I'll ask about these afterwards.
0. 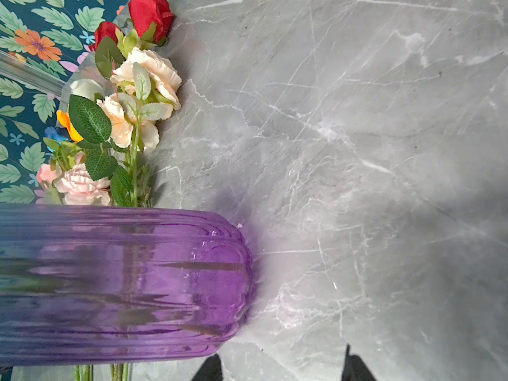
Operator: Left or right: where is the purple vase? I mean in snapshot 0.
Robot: left
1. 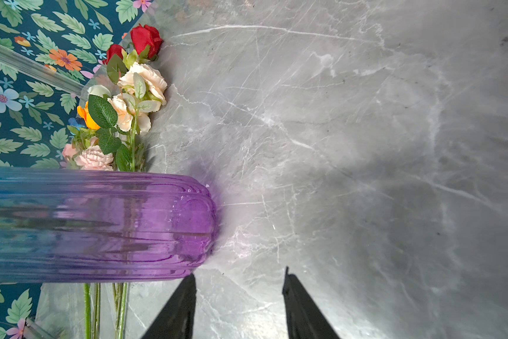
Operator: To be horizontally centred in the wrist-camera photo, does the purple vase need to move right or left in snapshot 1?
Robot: right
